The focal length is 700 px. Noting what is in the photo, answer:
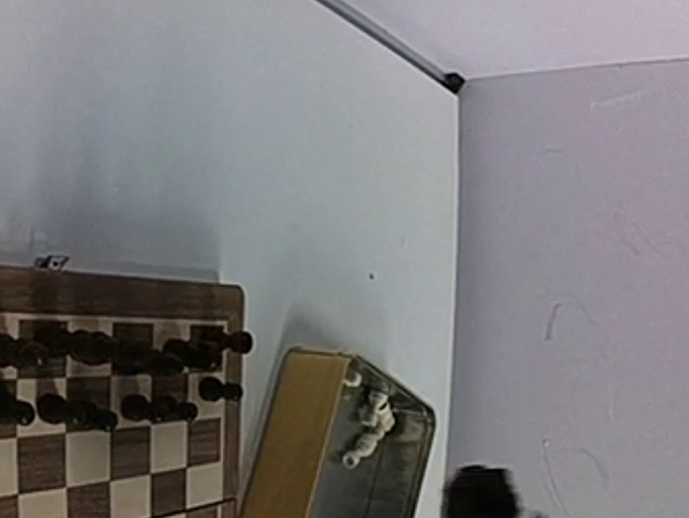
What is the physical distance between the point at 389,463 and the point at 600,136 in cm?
44.8

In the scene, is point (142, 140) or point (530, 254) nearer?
point (142, 140)

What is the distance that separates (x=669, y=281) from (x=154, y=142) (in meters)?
0.58

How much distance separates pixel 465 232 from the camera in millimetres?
860

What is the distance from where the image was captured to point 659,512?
70.6cm

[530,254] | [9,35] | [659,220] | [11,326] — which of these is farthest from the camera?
[530,254]

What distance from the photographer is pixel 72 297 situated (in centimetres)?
34.7

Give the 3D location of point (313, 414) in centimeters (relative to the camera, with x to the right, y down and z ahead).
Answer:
(-2.2, 11.4, 50.3)

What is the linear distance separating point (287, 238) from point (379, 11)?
11.06 inches

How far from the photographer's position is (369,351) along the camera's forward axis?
651 millimetres

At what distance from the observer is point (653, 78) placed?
753mm

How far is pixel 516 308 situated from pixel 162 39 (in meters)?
0.54

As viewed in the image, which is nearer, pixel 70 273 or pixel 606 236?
pixel 70 273

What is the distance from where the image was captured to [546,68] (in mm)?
818

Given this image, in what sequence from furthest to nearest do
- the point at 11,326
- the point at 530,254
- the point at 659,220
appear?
1. the point at 530,254
2. the point at 659,220
3. the point at 11,326

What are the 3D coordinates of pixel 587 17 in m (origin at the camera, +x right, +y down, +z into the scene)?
(0.251, -0.246, 0.659)

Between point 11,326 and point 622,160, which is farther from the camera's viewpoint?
point 622,160

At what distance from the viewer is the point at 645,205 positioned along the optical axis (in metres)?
0.75

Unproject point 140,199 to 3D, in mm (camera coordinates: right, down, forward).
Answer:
(-126, -37, 418)

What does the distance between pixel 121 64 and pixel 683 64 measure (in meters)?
0.64

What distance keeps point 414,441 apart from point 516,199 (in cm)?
33.5

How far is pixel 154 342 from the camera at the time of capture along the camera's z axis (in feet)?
1.29

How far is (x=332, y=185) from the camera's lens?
60.3 centimetres
